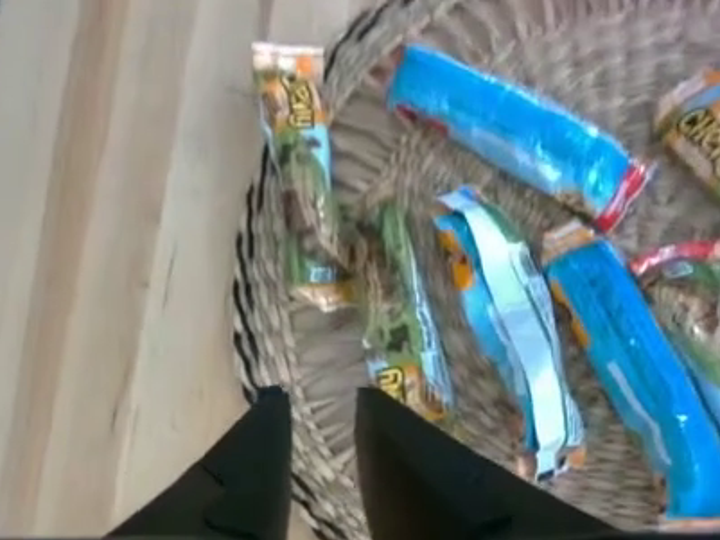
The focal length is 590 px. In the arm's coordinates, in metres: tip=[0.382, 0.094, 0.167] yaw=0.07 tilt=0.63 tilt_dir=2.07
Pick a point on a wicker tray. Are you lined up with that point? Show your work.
Wicker tray: at (602, 52)
Where the gripper would land if it went straight down: (407, 430)
Offset right in the image: about 0.100 m
Offset up in the image: about 0.175 m
Image right, in the arm's axes = (cos(yaw), sin(yaw)) = (cos(0.07), sin(0.07)) = (0.998, 0.070)
Image up, in the arm's axes = (-sin(yaw), cos(yaw)) = (-0.070, 0.998)
Move = offset right * image right + offset up * image up = 0.100 * (0.998, 0.070) + 0.175 * (-0.070, 0.998) = (0.088, 0.182) m
Target = tip + move = (0.382, 0.094) + (0.088, 0.182) = (0.470, 0.276) m
Distance to move = sqrt(0.088^2 + 0.182^2) = 0.202 m
Lined up (within 0.02 m)? 0.202 >= 0.02, so no
